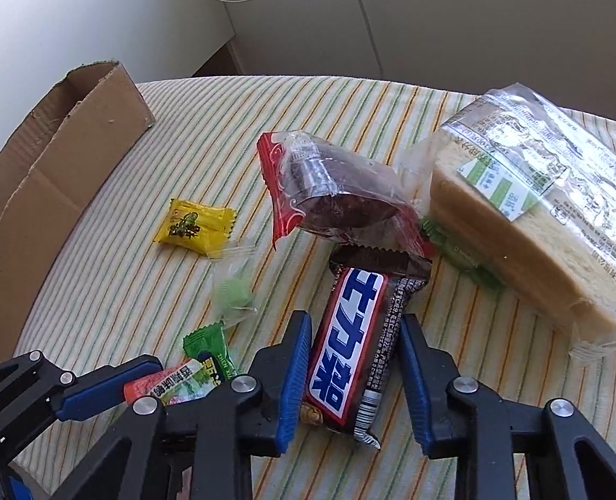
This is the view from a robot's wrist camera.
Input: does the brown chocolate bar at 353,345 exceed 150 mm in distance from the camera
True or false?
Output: false
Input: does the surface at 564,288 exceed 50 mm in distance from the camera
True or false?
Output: true
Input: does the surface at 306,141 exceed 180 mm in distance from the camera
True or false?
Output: false
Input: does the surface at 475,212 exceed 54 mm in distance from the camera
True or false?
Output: true
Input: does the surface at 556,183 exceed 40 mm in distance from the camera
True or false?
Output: true
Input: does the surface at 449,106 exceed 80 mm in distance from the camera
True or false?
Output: true
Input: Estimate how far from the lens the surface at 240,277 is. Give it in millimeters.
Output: ~155 mm
